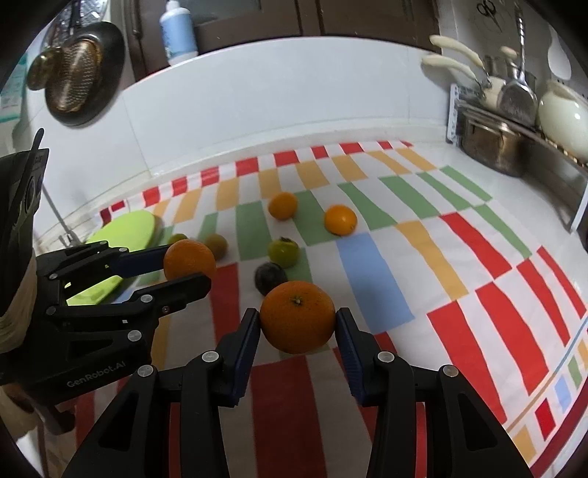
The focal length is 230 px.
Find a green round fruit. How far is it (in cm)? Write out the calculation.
Position in the image: (282, 251)
Opposite edges: (269, 244), (298, 259)
Size in pixels = √((298 − 269)² + (259 − 244)²) = 33 px
Real size ≈ 2.9 cm
Distance from the camera = focal length × real size ÷ size in pixels = 230 × 2.9 ÷ 33 = 20.2 cm
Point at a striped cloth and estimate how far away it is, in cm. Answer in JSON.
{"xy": [437, 271], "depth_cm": 18.3}
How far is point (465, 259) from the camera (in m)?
0.19
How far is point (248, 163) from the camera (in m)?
0.40
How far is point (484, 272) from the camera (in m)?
0.17
